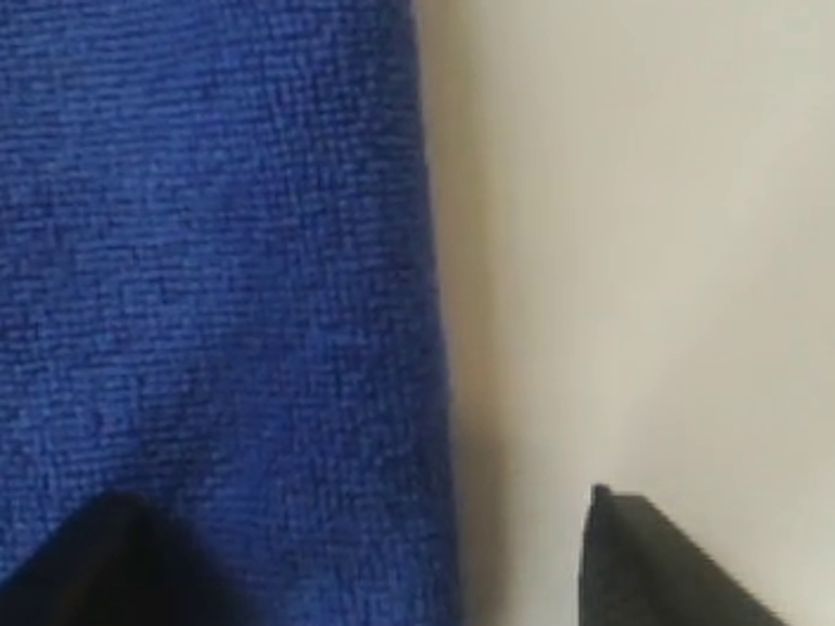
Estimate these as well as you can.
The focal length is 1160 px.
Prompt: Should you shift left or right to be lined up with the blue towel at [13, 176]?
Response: left

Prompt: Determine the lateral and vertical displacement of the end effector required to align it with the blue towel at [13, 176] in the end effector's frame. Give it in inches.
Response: left by 1.4 / up by 1.5

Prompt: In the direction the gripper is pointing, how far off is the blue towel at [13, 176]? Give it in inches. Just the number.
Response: 0.5

